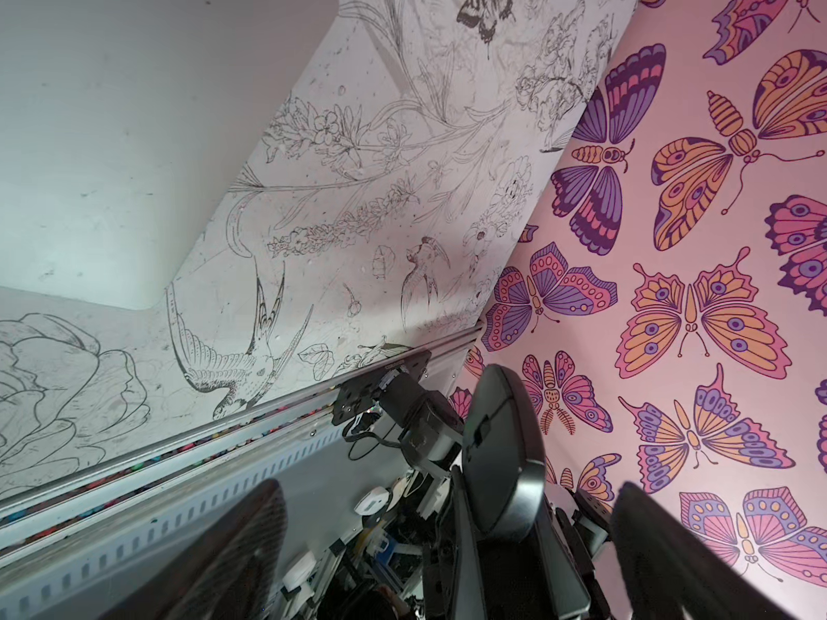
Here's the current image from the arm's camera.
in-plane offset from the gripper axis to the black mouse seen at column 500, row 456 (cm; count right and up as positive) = [2.1, -3.7]
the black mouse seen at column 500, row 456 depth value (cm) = 15.3
